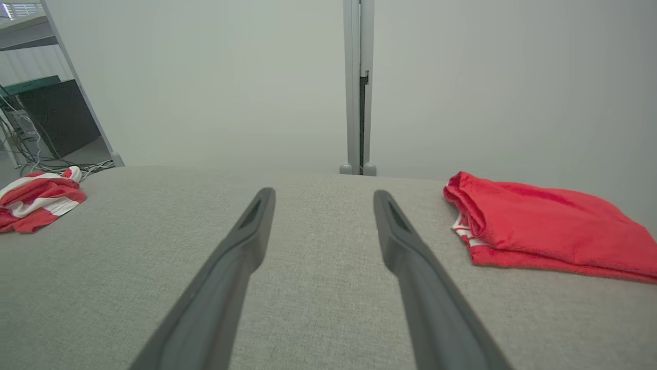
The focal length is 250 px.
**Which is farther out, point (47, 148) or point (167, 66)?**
That would be point (47, 148).

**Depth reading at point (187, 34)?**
About 67 centimeters from the camera.

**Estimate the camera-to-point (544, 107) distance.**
55 centimeters from the camera.

